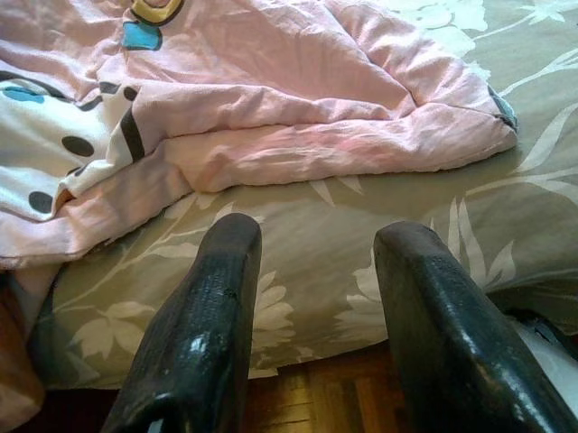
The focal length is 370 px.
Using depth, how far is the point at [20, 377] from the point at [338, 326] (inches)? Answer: ~9.6in
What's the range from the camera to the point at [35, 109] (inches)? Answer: ~11.4in
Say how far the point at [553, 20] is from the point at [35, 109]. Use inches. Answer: ~16.2in
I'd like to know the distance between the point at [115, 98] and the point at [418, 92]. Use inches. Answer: ~8.9in
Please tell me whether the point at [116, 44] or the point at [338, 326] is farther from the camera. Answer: the point at [116, 44]
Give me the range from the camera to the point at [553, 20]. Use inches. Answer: ~10.6in
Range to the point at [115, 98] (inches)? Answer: ~10.8in
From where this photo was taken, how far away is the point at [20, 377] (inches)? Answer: ~10.6in
